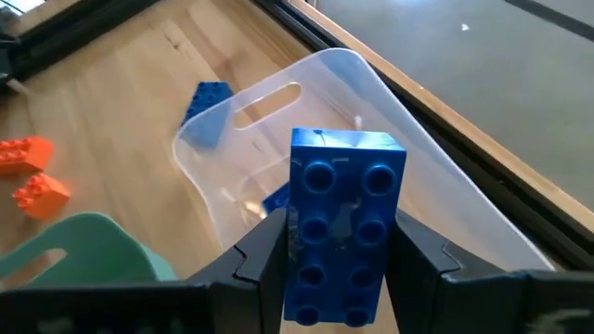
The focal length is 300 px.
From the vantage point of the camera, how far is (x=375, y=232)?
88 millimetres

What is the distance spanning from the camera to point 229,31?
0.370m

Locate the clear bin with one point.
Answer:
[411, 211]

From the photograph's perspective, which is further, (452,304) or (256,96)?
(256,96)

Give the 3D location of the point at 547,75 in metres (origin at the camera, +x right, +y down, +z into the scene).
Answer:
(1.008, -0.382, 1.227)

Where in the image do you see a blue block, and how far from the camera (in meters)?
[345, 227], 0.088 meters

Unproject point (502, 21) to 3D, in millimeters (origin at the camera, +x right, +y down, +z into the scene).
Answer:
(944, -691, 1405)

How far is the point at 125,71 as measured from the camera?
1.225 ft

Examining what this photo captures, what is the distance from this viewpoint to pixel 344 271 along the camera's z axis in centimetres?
9.2

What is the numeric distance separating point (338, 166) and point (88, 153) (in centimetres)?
33.8

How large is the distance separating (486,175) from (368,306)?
0.563ft

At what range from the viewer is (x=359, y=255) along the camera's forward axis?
0.090m

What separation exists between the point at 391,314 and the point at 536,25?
1.701 meters

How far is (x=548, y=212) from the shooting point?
19.8 centimetres

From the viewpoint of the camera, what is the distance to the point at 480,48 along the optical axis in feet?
4.448

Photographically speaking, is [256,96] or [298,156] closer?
[298,156]

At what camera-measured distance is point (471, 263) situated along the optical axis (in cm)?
6.5

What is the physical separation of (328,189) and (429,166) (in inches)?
7.34

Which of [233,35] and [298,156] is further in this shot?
[233,35]
